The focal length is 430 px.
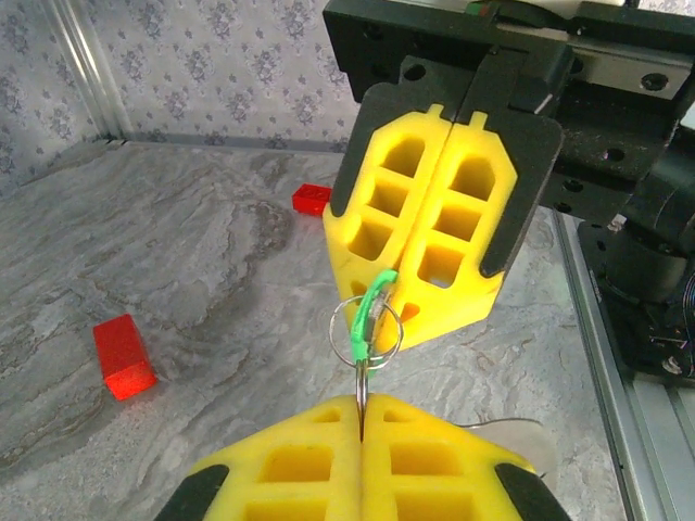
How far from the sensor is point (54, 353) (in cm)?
35.9

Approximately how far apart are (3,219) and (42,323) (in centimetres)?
23.1

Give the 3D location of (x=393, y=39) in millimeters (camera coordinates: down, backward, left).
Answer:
(-63, -120, -12)

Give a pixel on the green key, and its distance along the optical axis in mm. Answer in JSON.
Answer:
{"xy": [375, 310], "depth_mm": 109}

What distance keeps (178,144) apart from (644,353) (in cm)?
66.7

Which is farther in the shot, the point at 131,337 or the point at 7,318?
the point at 7,318

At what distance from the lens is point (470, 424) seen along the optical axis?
0.296m

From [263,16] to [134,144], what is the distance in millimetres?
289

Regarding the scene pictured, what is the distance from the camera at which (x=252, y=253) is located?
45.4 cm

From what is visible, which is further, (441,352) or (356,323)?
(441,352)

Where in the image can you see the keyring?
(367, 337)

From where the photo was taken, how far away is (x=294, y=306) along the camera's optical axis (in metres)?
0.392

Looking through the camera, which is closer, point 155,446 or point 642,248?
point 155,446

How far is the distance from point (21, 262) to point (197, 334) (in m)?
0.251

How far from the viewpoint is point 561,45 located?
0.334 ft

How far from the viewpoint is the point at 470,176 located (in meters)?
0.112

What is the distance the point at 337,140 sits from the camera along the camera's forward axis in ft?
2.321

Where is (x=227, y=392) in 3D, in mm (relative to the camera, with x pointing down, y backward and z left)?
(100, -324, 96)

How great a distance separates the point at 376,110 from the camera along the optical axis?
0.376ft
